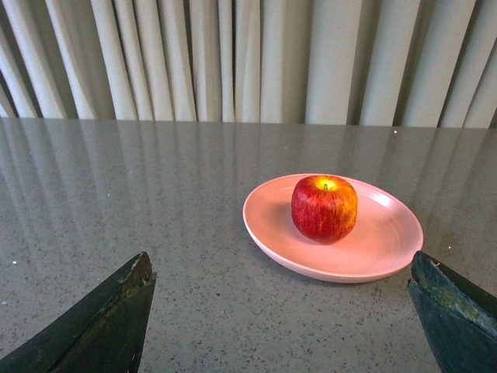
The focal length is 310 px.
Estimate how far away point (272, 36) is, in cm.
62.8
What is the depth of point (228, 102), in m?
0.706
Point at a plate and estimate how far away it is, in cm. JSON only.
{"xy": [380, 237], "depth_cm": 34.9}
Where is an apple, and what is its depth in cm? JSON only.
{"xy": [325, 208], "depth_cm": 30.2}
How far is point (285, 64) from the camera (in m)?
0.666
